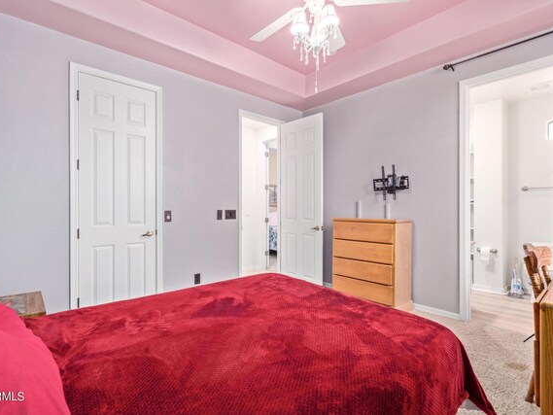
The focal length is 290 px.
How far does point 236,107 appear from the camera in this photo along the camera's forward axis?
12.2ft

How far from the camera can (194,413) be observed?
712 mm

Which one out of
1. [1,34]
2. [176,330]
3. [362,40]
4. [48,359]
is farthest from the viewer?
[362,40]

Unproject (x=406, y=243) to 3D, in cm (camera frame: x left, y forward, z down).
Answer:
(-141, 325, 39)

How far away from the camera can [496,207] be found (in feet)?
13.8

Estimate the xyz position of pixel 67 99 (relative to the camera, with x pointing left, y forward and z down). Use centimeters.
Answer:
(181, 249, -93)

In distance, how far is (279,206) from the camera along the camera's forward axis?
430 cm

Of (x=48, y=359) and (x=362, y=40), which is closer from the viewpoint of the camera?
(x=48, y=359)

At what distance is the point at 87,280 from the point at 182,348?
2089 mm

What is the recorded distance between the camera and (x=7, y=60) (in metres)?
2.22

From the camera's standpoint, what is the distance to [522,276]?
408cm

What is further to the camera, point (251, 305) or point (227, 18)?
point (227, 18)

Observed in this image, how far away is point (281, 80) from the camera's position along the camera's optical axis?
369 cm

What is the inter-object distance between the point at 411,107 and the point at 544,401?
9.79 ft

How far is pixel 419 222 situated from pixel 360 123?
1430mm

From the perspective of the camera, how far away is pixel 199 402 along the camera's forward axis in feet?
2.44

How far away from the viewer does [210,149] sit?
11.4 feet

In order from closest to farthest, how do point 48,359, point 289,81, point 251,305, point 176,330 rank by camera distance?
point 48,359 → point 176,330 → point 251,305 → point 289,81

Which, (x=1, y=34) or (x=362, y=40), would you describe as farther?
(x=362, y=40)

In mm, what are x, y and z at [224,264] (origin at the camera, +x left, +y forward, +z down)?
(632, 3583, 700)

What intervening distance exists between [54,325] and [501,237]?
16.3ft

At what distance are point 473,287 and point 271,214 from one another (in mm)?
3817

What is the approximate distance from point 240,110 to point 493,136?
139 inches
